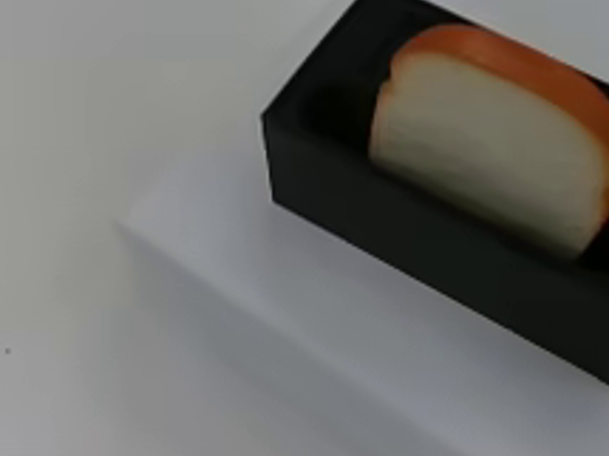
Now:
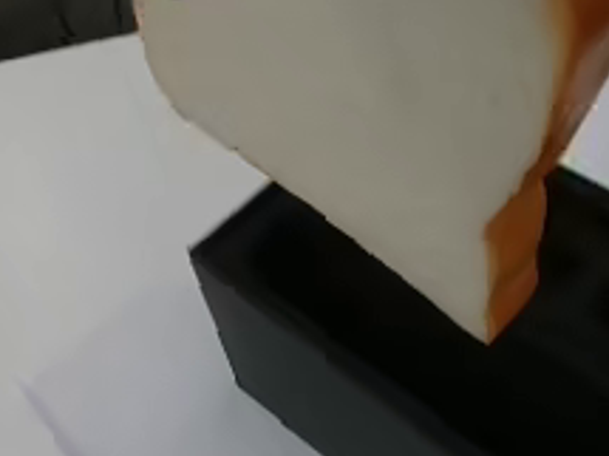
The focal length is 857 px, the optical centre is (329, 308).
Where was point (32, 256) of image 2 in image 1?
[34, 122]
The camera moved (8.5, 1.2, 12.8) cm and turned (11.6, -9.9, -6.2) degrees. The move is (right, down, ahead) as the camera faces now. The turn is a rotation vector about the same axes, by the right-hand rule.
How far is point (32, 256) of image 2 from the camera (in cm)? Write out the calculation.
In image 1: (34, 122)
Lens distortion: small
Without the rotation = (34, 122) rotated by (-11.6, 9.9, 6.2) degrees = (208, 281)
Shift in x = 208 - 32 = 176 px
Pixels from centre = 208 - 329 = -121 px
Depth = (focal length * move right - pixels from centre * move ahead) / shift = (857 * 8.5 - (-121) * 12.8) / 176 = (7284.5 - (-1548.8)) / 176 = 8833.3 / 176 = 50.2 cm
